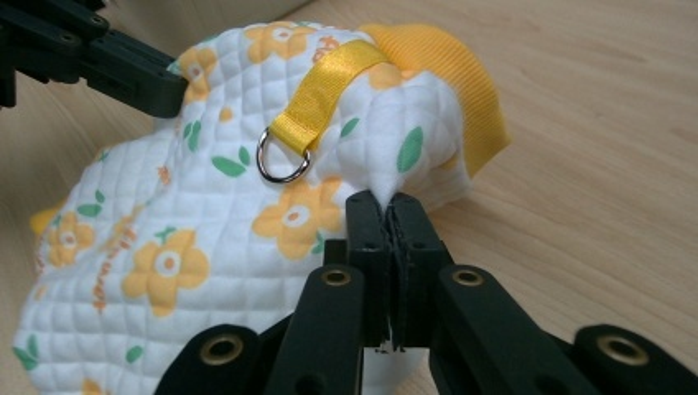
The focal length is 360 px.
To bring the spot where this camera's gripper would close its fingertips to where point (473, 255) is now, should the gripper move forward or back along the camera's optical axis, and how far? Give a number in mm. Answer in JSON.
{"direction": "forward", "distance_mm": 54}

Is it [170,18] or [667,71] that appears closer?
[667,71]

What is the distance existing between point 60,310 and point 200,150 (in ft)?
0.217

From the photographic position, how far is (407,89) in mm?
102

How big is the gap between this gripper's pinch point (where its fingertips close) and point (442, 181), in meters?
0.040

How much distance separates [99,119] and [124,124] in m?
0.027

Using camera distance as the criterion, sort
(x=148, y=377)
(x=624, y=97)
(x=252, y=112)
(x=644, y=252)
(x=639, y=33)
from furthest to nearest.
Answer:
1. (x=639, y=33)
2. (x=624, y=97)
3. (x=644, y=252)
4. (x=252, y=112)
5. (x=148, y=377)

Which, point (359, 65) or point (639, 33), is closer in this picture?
point (359, 65)

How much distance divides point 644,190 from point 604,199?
0.78 inches

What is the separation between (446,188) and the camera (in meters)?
0.150

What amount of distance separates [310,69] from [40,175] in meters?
0.246

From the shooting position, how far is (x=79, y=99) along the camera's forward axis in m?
0.301

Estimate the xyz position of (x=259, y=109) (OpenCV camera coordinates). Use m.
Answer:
(-0.033, -0.032, 0.132)

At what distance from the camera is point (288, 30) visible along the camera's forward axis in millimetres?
133

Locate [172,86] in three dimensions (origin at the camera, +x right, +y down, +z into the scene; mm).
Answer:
(-80, -50, 161)

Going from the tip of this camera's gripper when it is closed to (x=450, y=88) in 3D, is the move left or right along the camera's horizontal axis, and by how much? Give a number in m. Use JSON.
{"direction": "right", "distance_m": 0.023}

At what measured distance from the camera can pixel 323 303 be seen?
0.204 feet

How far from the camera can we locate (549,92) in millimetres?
222

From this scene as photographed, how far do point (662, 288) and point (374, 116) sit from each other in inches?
5.64

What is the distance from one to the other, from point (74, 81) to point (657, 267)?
0.865 ft

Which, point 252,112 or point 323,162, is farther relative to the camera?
point 252,112

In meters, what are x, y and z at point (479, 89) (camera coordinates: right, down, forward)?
(0.044, -0.036, 0.119)

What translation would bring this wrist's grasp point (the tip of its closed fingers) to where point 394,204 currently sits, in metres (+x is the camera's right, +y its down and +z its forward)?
(0.003, -0.005, -0.018)

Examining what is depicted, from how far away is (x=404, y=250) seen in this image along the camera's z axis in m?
0.078

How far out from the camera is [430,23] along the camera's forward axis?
29.0 cm

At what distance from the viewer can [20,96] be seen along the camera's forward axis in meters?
0.319

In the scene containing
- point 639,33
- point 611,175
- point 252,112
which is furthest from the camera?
point 639,33
